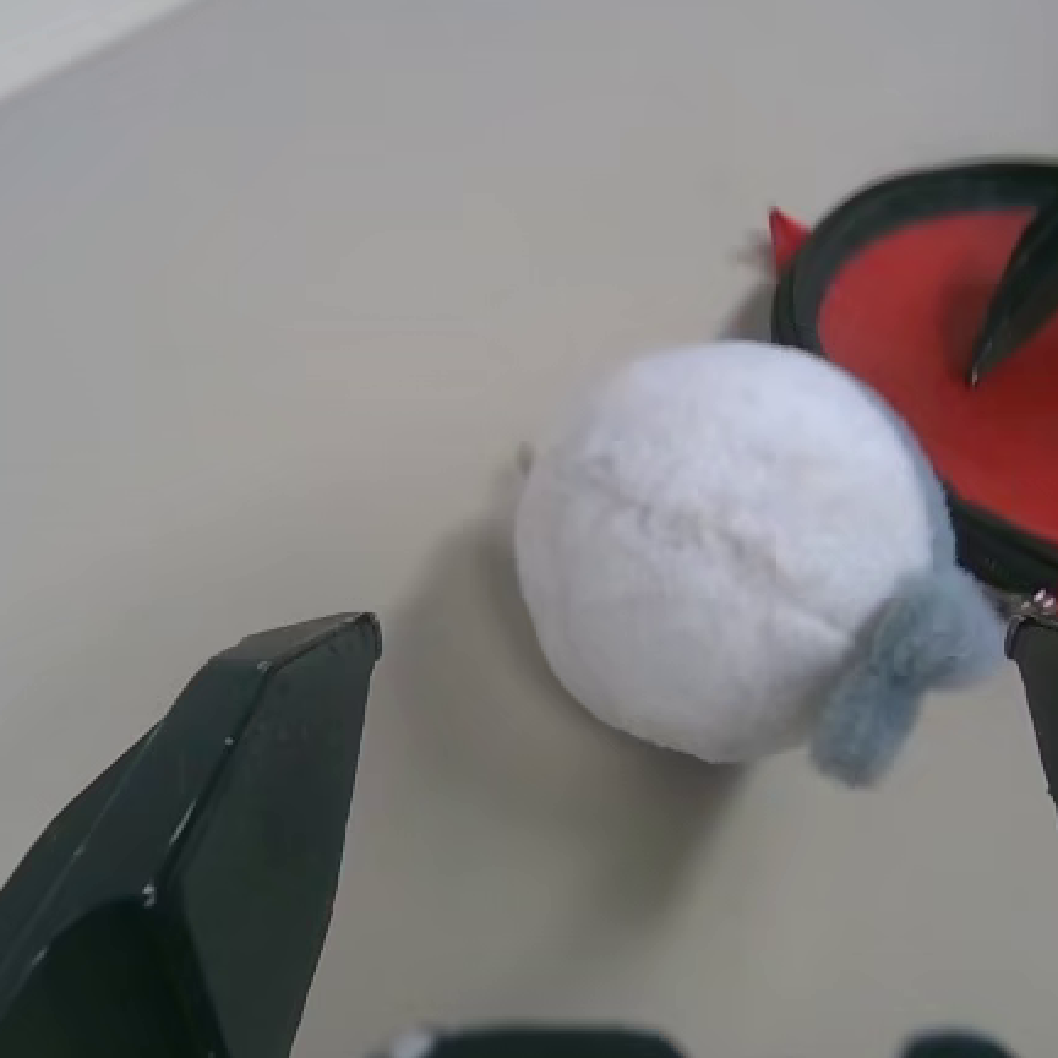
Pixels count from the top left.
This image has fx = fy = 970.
> how wide would u say the ball is
A. 7.4 centimeters
B. 3.8 centimeters
A
> distance from camera to the ball?
A. 6.8 centimeters
B. 14.1 centimeters
B
